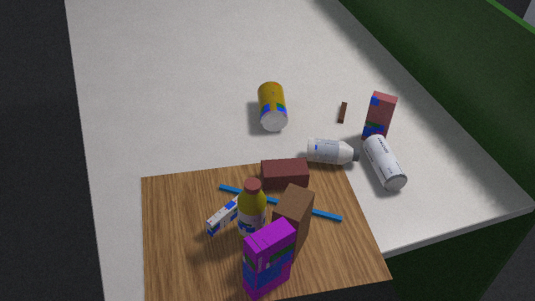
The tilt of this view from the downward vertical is 46°.
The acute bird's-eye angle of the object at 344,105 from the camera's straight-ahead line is 12°.
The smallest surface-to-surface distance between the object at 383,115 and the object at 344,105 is 5.6 centimetres.
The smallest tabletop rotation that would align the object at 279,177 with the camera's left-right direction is 8°.
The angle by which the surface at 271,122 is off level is 90°.
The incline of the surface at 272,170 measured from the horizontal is 0°.
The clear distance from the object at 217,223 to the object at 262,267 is 12.0 centimetres.
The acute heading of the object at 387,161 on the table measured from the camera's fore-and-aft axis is 15°.
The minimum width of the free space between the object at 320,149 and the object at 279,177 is 1.5 centimetres.
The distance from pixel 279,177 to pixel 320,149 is 12.1 centimetres.
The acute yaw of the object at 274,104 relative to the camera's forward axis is 7°.
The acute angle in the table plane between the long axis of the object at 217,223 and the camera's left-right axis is 49°.
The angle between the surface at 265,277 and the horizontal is 90°.
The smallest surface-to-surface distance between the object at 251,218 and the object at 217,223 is 1.8 centimetres.
